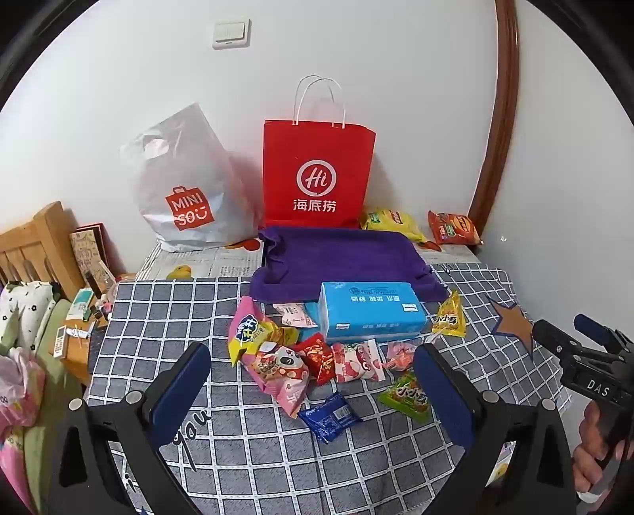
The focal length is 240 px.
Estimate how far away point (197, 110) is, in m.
0.329
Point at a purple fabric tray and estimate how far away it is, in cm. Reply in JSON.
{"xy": [302, 256], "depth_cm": 52.0}
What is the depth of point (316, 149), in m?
0.446
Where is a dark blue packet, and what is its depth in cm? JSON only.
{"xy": [329, 419], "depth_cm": 24.5}
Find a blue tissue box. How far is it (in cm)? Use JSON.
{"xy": [355, 311], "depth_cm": 33.6}
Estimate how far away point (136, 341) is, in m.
0.307
